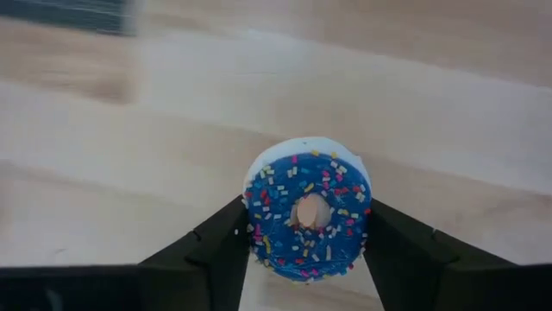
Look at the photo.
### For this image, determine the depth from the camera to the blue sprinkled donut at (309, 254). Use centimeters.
Its depth is about 8.9 centimeters.

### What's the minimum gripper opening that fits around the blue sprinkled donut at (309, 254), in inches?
I'd estimate 1.5 inches.

